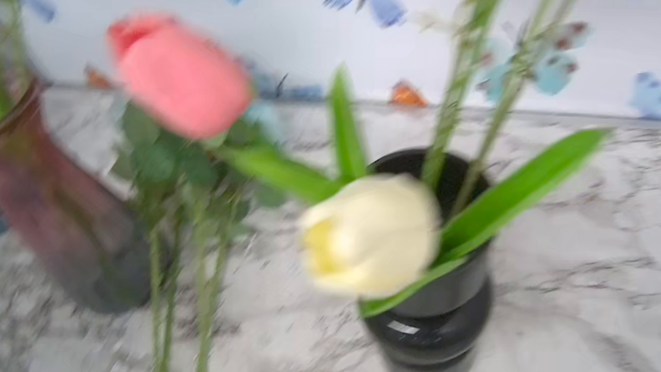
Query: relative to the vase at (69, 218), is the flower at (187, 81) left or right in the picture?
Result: right
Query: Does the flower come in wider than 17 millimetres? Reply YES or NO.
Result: YES
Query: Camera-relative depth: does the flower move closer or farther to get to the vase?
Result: farther
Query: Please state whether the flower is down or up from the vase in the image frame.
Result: up
